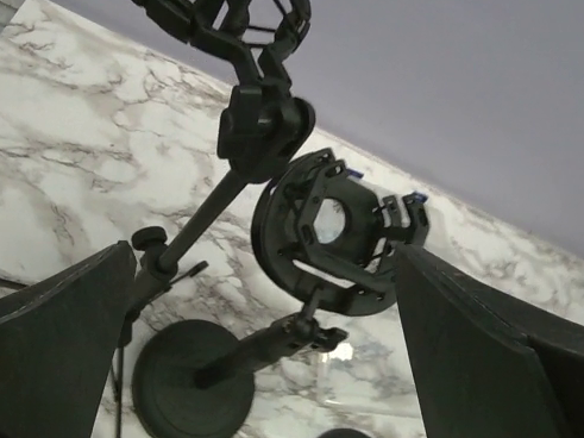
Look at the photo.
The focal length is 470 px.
How much left-right adjustment before the fingers are lined up with the black bar at (233, 182) (cm)? -> Something like 1.6 cm to the left.
Along the gripper's pointing direction, how far is the fingertip plane from the black bar at (233, 182) (cm)? -> 5.3 cm more.
